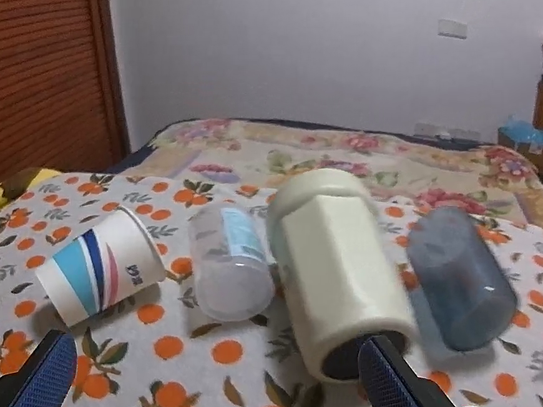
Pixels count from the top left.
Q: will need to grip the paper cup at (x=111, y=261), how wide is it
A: 5.6 cm
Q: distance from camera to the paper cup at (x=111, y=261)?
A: 26.3 cm
